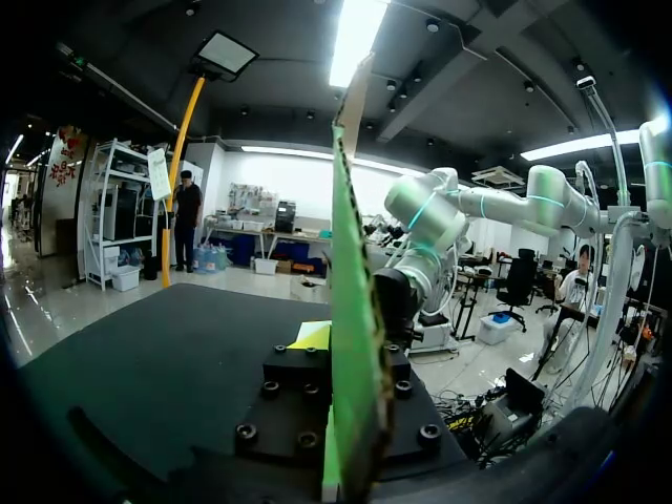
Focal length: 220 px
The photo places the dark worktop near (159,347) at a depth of 0.28 m.
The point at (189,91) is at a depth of 2.59 m.
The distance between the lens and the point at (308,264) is 4.40 m.
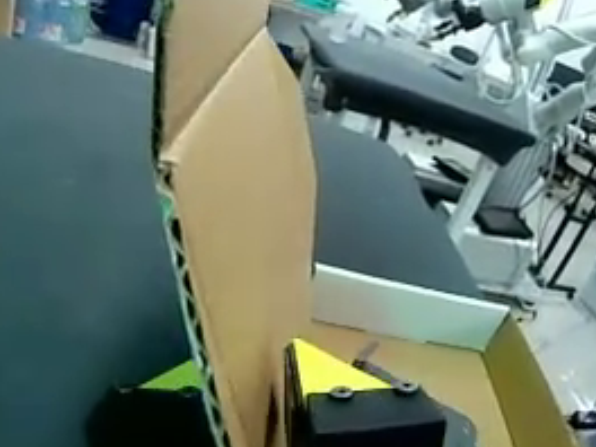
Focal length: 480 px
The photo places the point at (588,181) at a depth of 1.88 m.
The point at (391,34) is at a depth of 4.11 m.
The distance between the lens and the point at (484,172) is 1.49 m.
